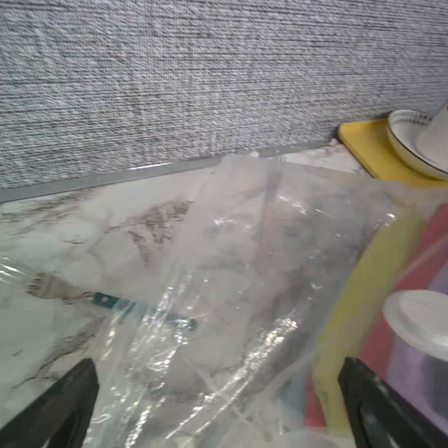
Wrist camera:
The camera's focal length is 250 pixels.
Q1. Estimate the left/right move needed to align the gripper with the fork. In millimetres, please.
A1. left by 182

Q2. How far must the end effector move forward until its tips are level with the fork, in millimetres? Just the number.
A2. 150

